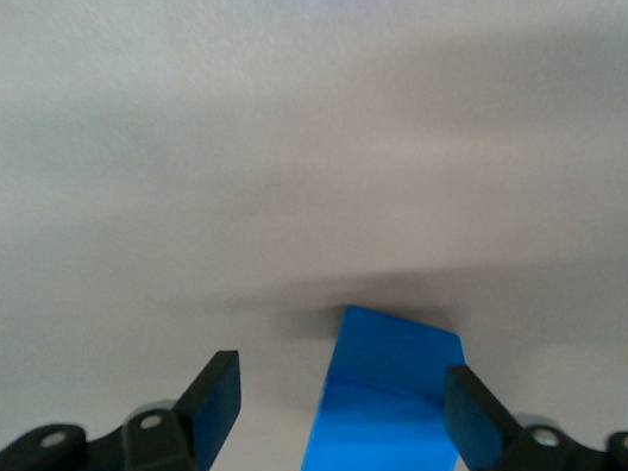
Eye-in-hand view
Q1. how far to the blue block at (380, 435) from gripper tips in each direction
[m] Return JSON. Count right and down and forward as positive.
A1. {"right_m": 0.011, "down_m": 0.011, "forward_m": -0.020}

